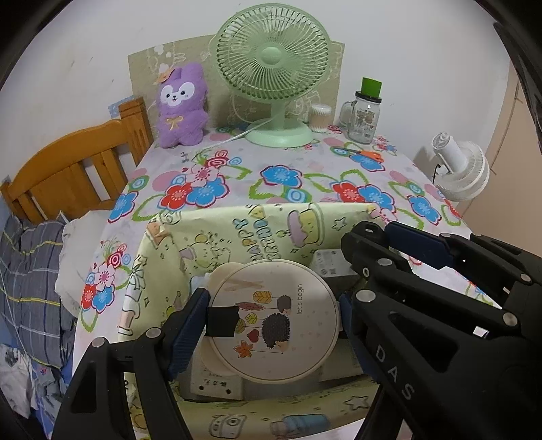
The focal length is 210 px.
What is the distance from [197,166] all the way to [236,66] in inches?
8.27

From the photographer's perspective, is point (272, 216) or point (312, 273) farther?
point (272, 216)

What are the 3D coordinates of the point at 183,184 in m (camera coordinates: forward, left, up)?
(0.338, 0.158, 0.092)

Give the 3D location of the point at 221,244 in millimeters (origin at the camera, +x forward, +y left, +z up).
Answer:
(176, 45, -7)

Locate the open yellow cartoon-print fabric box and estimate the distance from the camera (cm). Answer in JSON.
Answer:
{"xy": [256, 219], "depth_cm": 16.3}

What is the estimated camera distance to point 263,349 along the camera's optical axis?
0.312ft

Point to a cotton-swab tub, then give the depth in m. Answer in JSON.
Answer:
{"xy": [319, 118], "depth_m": 0.485}

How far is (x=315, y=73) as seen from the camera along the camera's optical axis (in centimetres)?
29.1

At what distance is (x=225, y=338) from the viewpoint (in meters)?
0.097

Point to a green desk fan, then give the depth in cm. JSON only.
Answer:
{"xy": [275, 57], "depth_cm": 25.0}

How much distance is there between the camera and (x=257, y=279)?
0.385 feet

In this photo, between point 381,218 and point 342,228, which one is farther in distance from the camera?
point 342,228

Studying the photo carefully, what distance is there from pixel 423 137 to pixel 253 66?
0.759 m

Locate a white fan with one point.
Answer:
(460, 170)

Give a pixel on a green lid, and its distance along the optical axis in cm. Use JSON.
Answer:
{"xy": [371, 87], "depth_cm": 37.1}

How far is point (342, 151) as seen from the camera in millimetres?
444

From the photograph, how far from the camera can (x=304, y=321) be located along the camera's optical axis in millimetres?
104

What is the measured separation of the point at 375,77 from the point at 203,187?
61.3 cm

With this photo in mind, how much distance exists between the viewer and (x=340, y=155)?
1.404 ft

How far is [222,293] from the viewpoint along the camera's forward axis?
0.112 metres

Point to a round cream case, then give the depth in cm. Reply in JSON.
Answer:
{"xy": [275, 325], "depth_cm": 10.2}

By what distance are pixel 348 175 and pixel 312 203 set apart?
25.3cm

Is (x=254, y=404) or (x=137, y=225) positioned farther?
(x=137, y=225)
